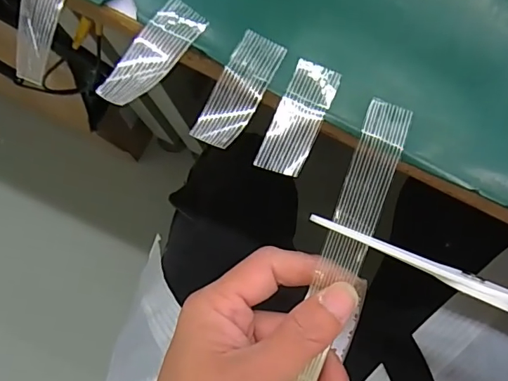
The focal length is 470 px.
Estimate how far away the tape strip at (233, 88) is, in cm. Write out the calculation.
Edges: (265, 38), (207, 144)
Physical size ≈ 5.3 cm
Size in the image = √((265 - 207)² + (144 - 38)²) = 121 px
Distance from the camera = focal length · physical size / size in the image = 470 · 5.3 / 121 = 20.6 cm
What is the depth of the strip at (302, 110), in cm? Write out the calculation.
Edges: (322, 66), (274, 172)
Physical size ≈ 5.1 cm
Size in the image = √((322 - 274)² + (172 - 66)²) = 116 px
Distance from the camera = focal length · physical size / size in the image = 470 · 5.1 / 116 = 20.7 cm
